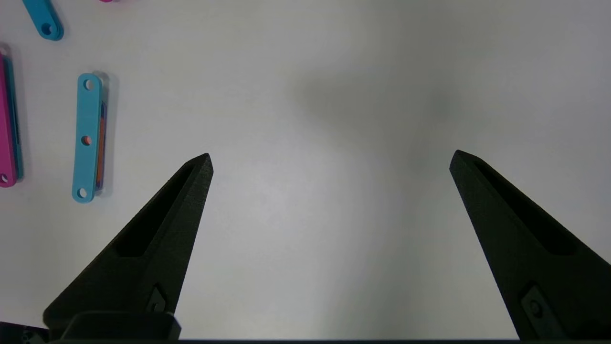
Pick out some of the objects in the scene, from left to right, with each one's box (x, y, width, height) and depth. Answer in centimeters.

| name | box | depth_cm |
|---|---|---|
| pink plastic strip | [0, 63, 18, 124] | 29.3 |
| blue plastic strip | [72, 73, 31, 130] | 27.4 |

